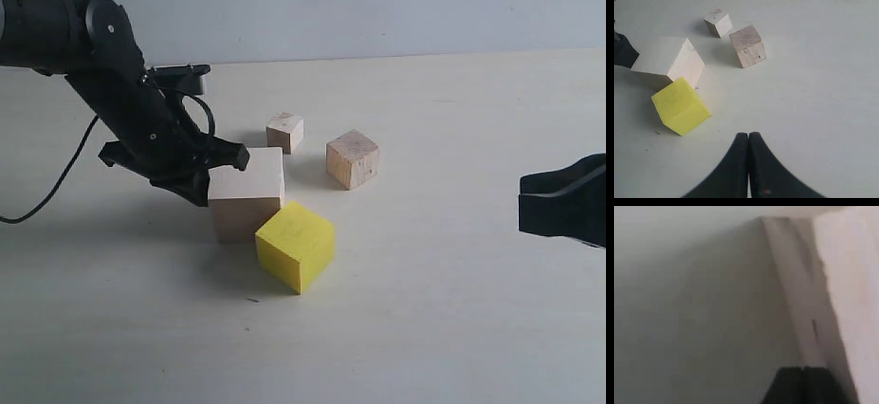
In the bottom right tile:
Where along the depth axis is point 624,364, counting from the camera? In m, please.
0.16m
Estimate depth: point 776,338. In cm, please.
16cm
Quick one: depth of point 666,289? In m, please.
0.16m
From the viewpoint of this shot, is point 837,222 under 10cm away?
yes
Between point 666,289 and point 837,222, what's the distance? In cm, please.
9cm
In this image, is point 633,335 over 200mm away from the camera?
no
